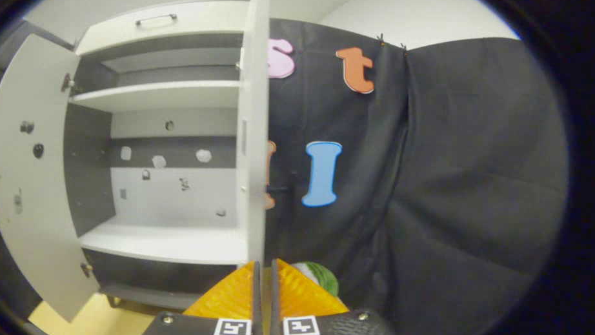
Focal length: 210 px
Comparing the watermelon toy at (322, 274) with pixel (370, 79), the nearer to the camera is the watermelon toy at (322, 274).
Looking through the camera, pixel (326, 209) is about 26.8 inches away.
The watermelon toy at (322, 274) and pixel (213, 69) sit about 27.9 inches from each other.
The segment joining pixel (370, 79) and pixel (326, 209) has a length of 23.4 inches.
